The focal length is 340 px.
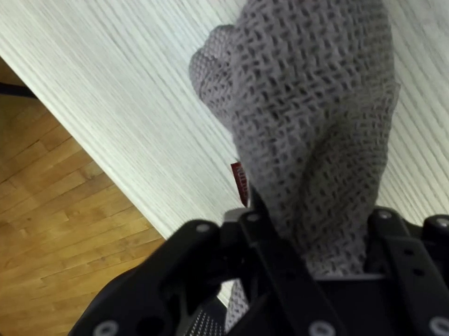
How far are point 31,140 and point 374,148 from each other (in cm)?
150.4

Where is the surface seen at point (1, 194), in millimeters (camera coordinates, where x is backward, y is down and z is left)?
(-1641, 126, 1045)

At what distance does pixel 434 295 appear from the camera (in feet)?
0.254

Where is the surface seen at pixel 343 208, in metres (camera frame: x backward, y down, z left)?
(-0.131, 0.016, -0.046)

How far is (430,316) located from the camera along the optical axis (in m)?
0.071

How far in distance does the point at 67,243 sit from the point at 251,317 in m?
1.783

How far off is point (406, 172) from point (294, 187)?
0.125 m

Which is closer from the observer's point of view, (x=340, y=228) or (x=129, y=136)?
(x=340, y=228)

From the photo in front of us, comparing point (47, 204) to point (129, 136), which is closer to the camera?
point (129, 136)

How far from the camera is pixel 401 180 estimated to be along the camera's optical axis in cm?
21.8

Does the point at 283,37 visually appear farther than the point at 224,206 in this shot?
No

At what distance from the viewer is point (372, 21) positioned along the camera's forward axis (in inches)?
5.09

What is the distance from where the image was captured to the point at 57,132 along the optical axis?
1325 millimetres

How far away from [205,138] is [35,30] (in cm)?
14.6

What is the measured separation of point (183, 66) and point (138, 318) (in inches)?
7.06

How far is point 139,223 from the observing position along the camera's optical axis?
1433 millimetres

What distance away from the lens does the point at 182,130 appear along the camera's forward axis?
25.3 centimetres

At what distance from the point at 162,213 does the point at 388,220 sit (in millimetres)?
215

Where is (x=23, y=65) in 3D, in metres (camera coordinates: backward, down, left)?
(-0.271, -0.080, 0.156)

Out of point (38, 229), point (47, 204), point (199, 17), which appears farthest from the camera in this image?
point (38, 229)

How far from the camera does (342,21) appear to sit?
124 mm

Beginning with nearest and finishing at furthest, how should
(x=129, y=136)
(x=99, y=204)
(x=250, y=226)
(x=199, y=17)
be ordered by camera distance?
(x=250, y=226) → (x=199, y=17) → (x=129, y=136) → (x=99, y=204)

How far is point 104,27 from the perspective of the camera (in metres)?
0.232
